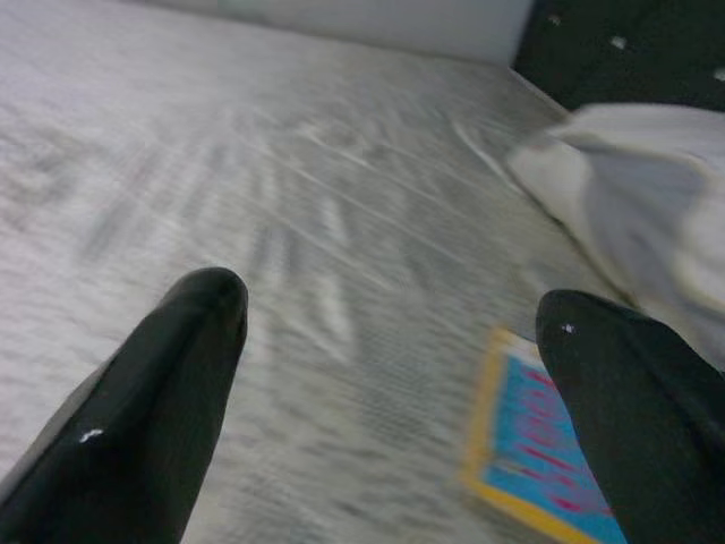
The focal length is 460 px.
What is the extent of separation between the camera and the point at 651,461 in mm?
68

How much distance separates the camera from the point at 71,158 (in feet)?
1.596

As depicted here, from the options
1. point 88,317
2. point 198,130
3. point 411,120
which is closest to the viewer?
point 88,317

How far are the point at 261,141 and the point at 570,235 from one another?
1.388 ft

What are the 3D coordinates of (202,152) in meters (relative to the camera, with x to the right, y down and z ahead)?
(-0.200, -0.143, 0.554)

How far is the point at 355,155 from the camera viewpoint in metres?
0.636

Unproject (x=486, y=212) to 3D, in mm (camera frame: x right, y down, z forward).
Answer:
(152, -74, 586)

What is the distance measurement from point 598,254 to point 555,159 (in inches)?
5.78

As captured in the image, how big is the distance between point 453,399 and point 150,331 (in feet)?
0.940

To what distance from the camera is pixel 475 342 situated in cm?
38.2

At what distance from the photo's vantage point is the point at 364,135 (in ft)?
2.312

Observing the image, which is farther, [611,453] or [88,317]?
[88,317]

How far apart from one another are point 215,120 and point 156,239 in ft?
0.969

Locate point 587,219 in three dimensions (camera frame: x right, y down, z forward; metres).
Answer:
(0.244, -0.057, 0.507)

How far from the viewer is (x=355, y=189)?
55.6cm

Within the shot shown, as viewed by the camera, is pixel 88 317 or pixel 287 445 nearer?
pixel 287 445

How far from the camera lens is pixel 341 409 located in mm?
305

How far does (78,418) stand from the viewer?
5.9cm

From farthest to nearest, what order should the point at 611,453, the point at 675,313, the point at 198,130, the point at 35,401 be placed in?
the point at 198,130, the point at 675,313, the point at 35,401, the point at 611,453

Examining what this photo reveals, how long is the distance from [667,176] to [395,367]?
12.87 inches

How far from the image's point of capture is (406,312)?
1.300 ft

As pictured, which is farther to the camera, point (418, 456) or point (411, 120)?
point (411, 120)

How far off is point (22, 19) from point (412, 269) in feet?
2.892
